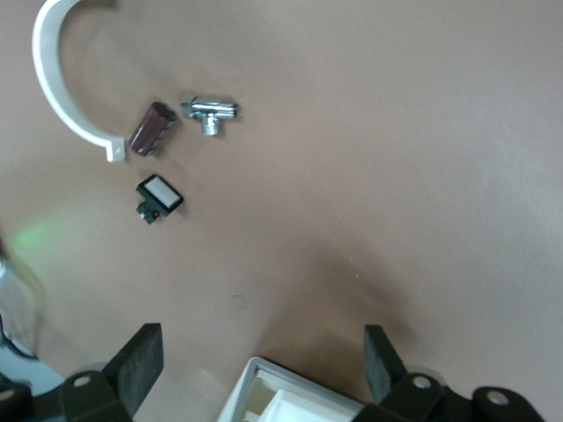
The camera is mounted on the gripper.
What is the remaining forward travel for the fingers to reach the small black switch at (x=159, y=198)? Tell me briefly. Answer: 25.6 cm.
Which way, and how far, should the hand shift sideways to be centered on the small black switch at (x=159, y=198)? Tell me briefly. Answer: Approximately 14.2 cm to the left.
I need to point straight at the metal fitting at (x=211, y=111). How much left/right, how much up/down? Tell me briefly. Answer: Move the gripper 6.7 cm to the left and 15.4 cm up.
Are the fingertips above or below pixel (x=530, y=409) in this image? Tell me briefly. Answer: In the image, the fingertips are above pixel (x=530, y=409).
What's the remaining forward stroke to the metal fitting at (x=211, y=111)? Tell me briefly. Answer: 21.1 cm ahead.
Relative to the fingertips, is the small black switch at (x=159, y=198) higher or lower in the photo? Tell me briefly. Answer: The small black switch at (x=159, y=198) is higher in the photo.
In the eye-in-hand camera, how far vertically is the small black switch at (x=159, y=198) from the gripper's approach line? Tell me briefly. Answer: Roughly 6.0 cm up.
